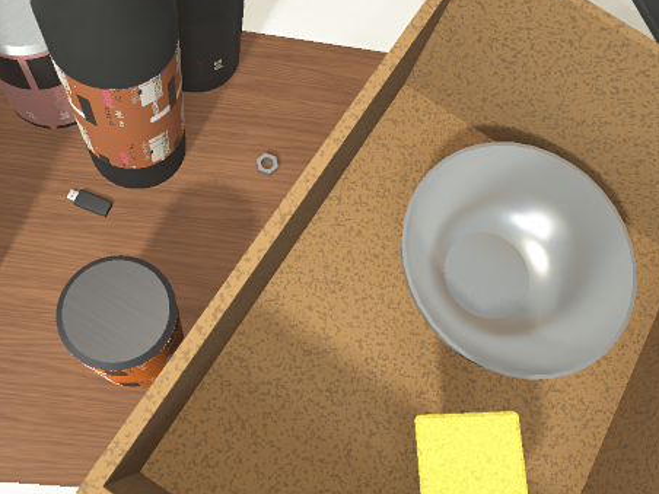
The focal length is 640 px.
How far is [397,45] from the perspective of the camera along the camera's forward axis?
378mm

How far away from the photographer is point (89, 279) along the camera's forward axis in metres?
0.353

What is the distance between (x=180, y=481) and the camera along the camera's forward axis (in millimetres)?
441

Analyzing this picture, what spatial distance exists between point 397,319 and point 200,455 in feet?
0.586

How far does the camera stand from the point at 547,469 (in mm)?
491

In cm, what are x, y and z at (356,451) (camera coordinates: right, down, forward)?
(1.9, 14.9, 46.9)

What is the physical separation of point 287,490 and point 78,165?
0.294 metres

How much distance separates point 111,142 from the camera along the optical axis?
422 mm

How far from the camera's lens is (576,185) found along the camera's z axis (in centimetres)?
50.7

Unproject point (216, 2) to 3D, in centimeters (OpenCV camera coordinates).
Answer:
(-7.6, -16.5, 42.6)

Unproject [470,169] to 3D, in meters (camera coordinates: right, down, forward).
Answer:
(0.111, -0.061, 0.509)

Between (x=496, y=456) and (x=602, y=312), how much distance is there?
182mm

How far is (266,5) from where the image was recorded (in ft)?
1.882

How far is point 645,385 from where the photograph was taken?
0.499 meters

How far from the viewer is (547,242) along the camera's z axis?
1.749 ft

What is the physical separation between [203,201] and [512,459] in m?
0.293
